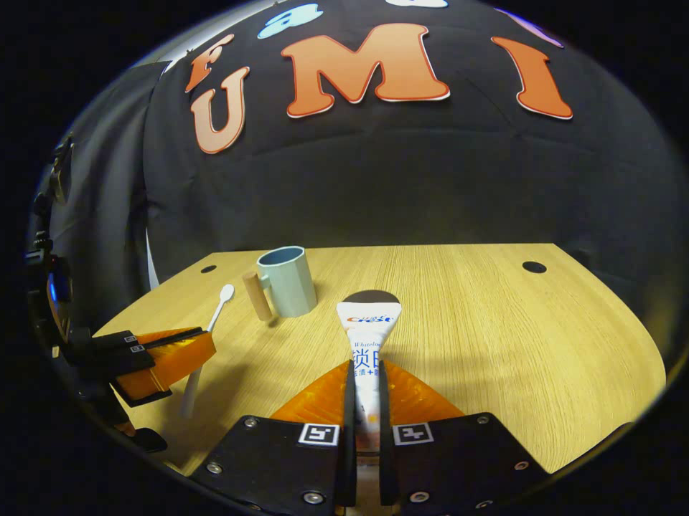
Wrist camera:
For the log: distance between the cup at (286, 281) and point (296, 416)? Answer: About 0.258 m.
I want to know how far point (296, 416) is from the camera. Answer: It's roughly 0.073 m from the lens.
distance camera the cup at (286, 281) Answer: Roughly 0.321 m.
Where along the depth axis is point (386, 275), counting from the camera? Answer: Roughly 0.419 m.
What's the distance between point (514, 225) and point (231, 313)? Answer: I'd say 0.632 m.
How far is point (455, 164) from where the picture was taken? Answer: It's roughly 0.387 m from the lens.
